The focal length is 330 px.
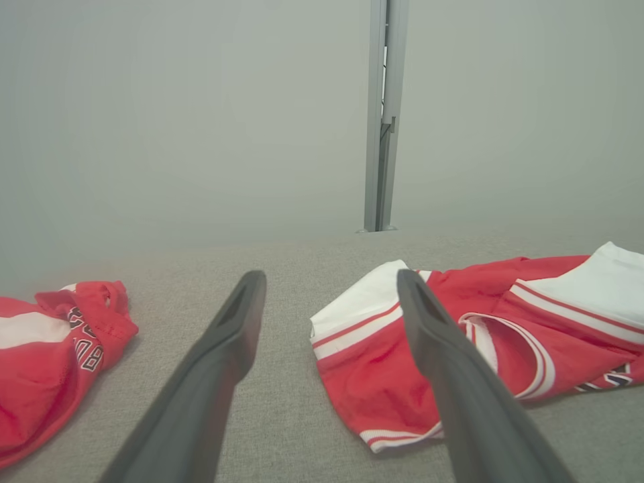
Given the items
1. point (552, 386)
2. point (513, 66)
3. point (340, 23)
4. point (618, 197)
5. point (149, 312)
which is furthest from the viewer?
point (618, 197)

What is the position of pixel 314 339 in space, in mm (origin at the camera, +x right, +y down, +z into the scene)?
(-5, 73, 242)

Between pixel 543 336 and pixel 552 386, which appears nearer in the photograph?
pixel 552 386

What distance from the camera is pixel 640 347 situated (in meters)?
0.226

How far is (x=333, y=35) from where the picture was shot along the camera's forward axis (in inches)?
25.36

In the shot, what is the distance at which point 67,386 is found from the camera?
0.729 feet

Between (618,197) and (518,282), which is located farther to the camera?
(618,197)

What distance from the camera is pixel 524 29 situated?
0.664 m

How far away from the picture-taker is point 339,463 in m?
0.185

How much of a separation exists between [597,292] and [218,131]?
67.4cm

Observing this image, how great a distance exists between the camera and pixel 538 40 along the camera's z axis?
67.3cm

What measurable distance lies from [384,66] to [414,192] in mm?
282

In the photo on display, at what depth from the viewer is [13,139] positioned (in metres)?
0.655

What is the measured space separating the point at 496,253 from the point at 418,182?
0.416m

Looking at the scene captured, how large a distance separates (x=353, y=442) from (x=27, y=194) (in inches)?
33.12

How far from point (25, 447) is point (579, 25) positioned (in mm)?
1043

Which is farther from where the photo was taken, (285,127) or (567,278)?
(285,127)

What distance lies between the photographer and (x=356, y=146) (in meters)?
0.734

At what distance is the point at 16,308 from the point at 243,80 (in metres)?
0.538

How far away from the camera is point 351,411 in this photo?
20.5 cm

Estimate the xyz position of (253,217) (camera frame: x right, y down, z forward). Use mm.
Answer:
(-156, -54, 776)

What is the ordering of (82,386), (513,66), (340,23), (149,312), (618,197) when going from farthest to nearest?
(618,197)
(513,66)
(340,23)
(149,312)
(82,386)

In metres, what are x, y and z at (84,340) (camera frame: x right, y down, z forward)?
(-0.177, 0.074, 0.247)
